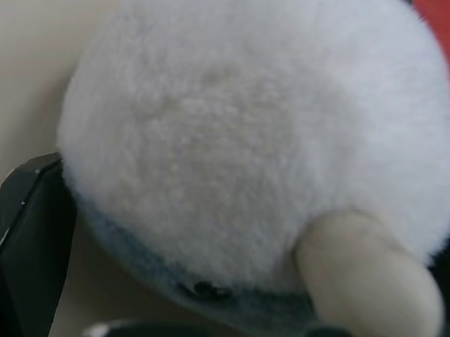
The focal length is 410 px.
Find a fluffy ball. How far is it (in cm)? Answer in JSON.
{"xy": [257, 137], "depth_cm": 5.7}
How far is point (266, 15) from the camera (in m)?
0.062
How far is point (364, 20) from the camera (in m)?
0.065
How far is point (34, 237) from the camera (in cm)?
6.9
